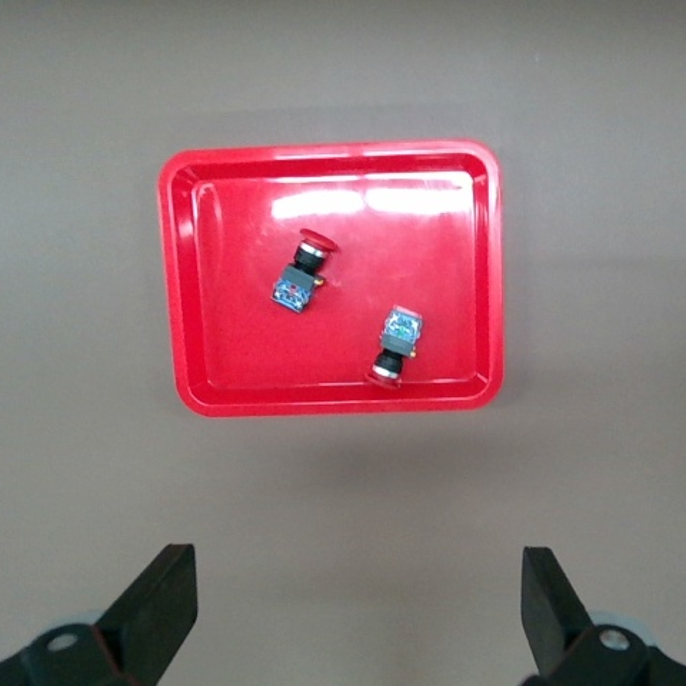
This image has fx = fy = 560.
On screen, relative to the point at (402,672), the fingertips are higher.
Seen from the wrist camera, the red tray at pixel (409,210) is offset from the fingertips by 2.3 centimetres right.
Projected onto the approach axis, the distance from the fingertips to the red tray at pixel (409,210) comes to 41.6 centimetres.
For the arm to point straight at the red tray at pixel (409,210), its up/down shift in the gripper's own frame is 16.7 centimetres up.
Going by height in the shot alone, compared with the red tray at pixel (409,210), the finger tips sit lower.
